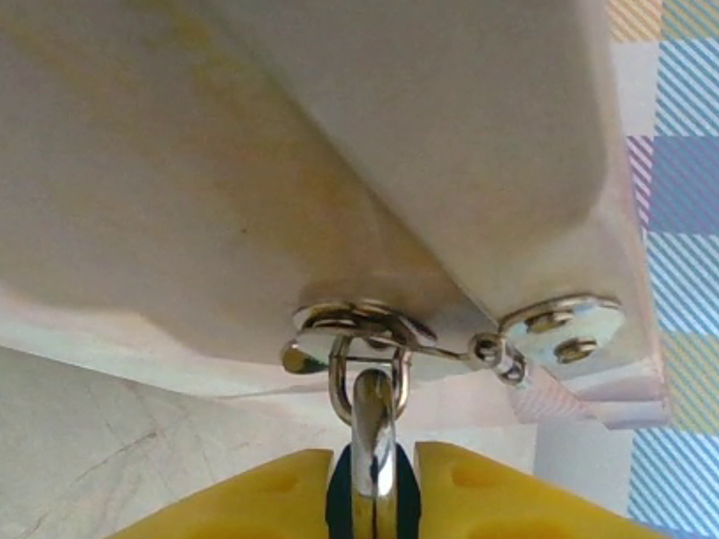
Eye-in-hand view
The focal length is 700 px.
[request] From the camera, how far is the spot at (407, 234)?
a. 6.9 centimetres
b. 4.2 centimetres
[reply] a
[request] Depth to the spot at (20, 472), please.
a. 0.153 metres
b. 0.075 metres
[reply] a
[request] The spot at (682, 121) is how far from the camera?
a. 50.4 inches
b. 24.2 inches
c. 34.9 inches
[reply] b
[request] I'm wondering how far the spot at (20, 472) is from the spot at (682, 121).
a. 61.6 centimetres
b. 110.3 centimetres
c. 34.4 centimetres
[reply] a
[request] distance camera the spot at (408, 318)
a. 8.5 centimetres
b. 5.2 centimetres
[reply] a
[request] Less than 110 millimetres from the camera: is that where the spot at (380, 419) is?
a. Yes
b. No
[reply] a
